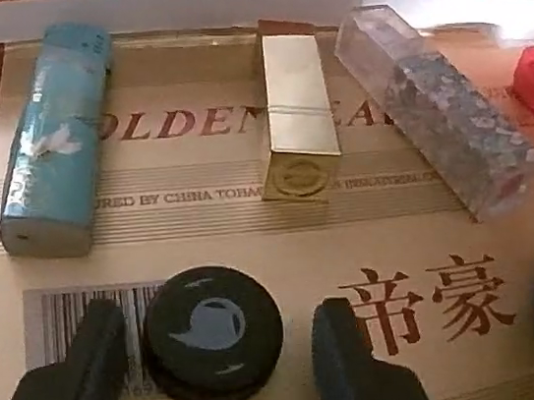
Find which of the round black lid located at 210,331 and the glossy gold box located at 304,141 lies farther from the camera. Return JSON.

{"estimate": "glossy gold box"}

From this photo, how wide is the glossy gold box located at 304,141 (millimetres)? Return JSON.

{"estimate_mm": 17}

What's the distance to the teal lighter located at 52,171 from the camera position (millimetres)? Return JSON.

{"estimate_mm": 142}

